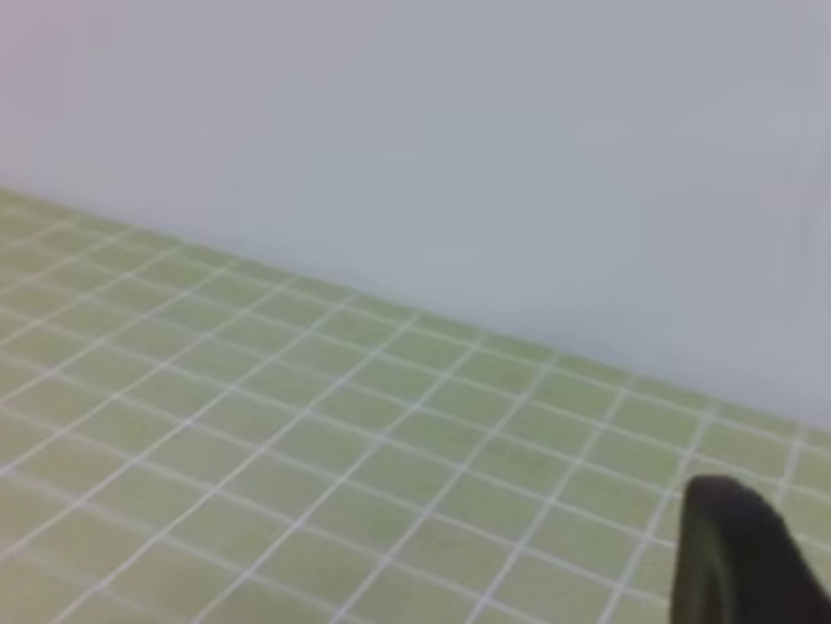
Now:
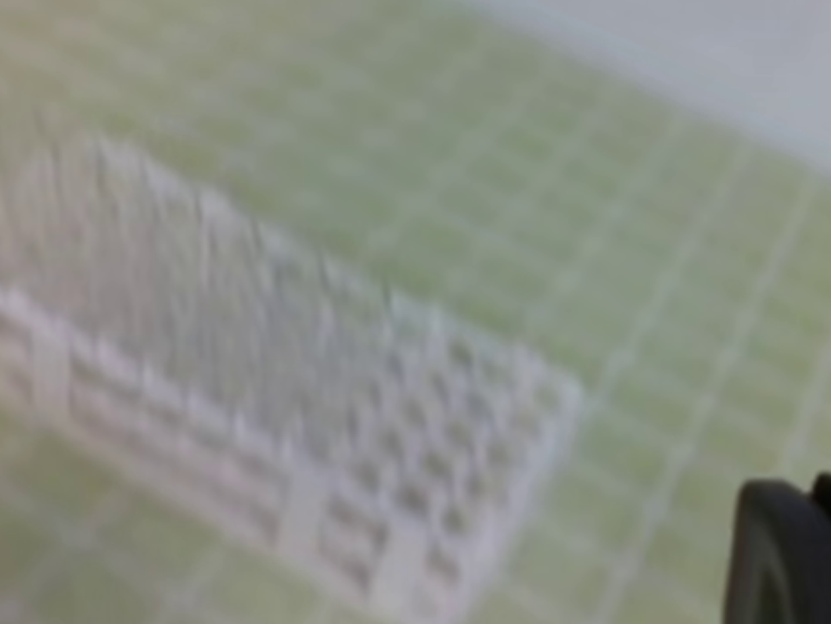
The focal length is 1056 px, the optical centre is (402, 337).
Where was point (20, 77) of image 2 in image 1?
[82, 538]
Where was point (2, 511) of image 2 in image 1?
out of view
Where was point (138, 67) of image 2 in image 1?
[223, 498]
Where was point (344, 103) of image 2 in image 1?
[474, 500]
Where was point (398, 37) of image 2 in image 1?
[522, 407]
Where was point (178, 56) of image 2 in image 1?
[270, 476]
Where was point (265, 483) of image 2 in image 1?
out of view
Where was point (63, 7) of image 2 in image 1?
[136, 441]
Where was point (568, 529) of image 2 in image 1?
out of view
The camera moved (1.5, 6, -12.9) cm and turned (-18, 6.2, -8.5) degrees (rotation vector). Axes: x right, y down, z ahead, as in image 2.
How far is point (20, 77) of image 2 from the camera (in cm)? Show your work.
Match in image 1: (82, 538)
Lens distortion: small
Corrected for the turn = (82, 538) rotated by (18, -6.2, 8.5) degrees = (-49, 145)
Shift in x = -49 − 20 = -69 px
Pixels from centre = -49 − 402 = -451 px
Depth = (focal length × move right − pixels from centre × move ahead) / shift = (1056 × 1.5 − (-451) × (-12.9)) / (-69) = (1584 − 5817.9) / (-69) = -4233.9 / (-69) = 61.4 cm
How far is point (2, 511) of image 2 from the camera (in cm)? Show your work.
Match in image 1: out of view, so can't triangulate
Depth ≈ 41.7 cm
